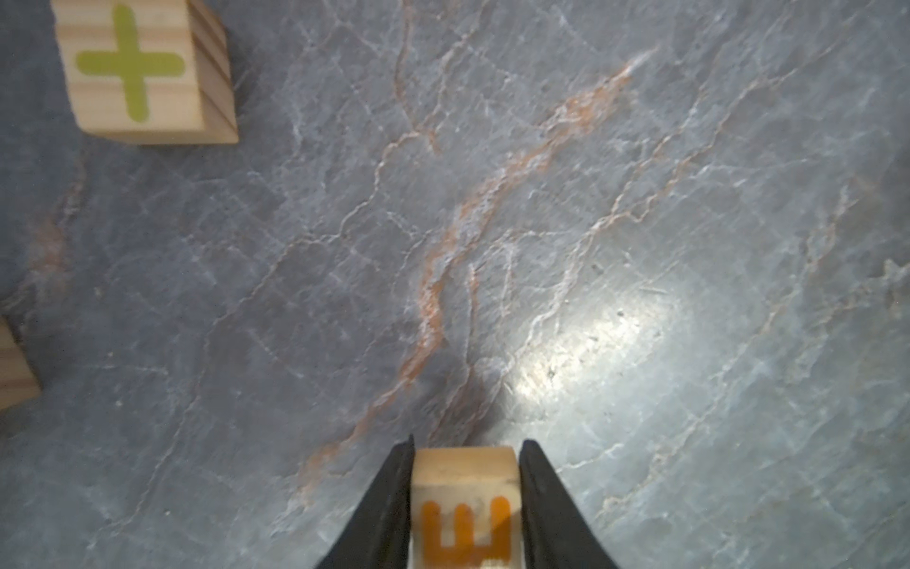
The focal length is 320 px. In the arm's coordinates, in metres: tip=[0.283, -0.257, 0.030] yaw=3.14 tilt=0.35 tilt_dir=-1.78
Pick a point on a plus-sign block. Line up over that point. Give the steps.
Plus-sign block: pixel (143, 52)
Going straight down, the gripper lands at: (457, 460)
Offset right in the picture: about -0.075 m
Offset up in the picture: about 0.104 m
Picture right, in the arm's axes = (cos(yaw), sin(yaw)) = (cos(3.14), sin(3.14)) = (-1.000, 0.002)
Picture up, in the arm's axes = (-sin(yaw), cos(yaw)) = (-0.002, -1.000)
Move = offset right * picture right + offset up * picture up = -0.075 * (-1.000, 0.002) + 0.104 * (-0.002, -1.000) = (0.075, -0.104) m
Target = tip + move = (0.283, -0.257) + (0.075, -0.104) = (0.358, -0.361) m
Length of the move = sqrt(0.075^2 + (-0.104)^2) = 0.128 m
Lined up before moving (within 0.02 m)? 0.128 >= 0.02, so no
